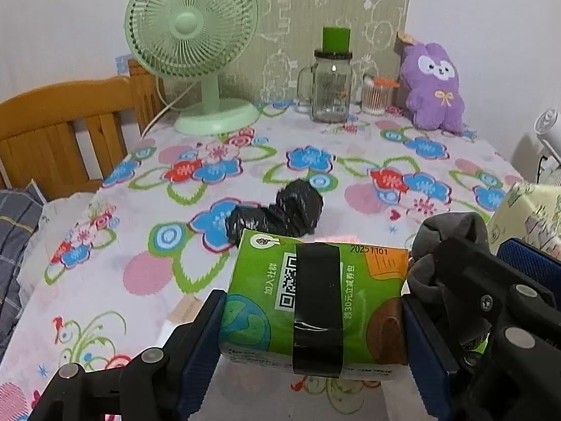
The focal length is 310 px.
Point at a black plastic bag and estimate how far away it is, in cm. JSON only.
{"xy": [279, 212], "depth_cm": 30.5}
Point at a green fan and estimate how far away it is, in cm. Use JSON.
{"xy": [194, 43], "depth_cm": 38.2}
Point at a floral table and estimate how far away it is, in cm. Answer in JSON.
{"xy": [259, 167], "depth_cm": 42.8}
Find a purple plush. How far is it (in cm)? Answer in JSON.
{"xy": [433, 87], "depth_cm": 55.4}
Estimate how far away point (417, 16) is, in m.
0.56
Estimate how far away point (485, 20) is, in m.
0.56
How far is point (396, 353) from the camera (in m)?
0.10
